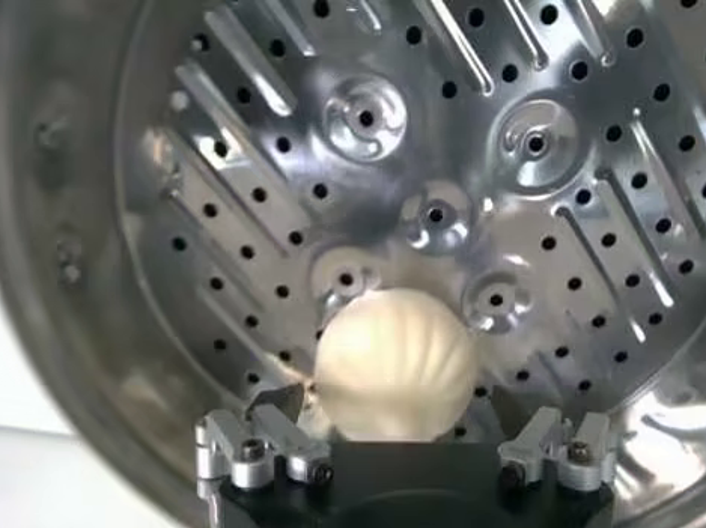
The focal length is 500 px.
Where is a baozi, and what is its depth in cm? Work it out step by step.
Position in the image: (395, 369)
Endpoints: (315, 365), (477, 365)
Size in the image = 477 - 315 = 162 px
Actual size ~ 7.9 cm
Depth = focal length * actual size / size in the image = 500 * 7.9 / 162 = 24.4 cm
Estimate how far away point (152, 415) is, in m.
0.208
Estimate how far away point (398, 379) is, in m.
0.233
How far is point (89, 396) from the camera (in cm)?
18.5
